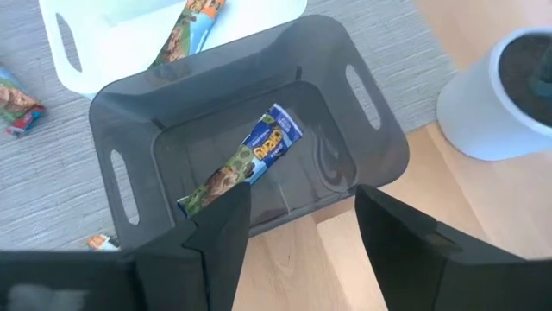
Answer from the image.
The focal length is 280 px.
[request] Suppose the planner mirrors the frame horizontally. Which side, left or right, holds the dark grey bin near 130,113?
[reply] Right.
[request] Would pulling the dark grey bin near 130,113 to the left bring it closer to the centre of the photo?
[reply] No.
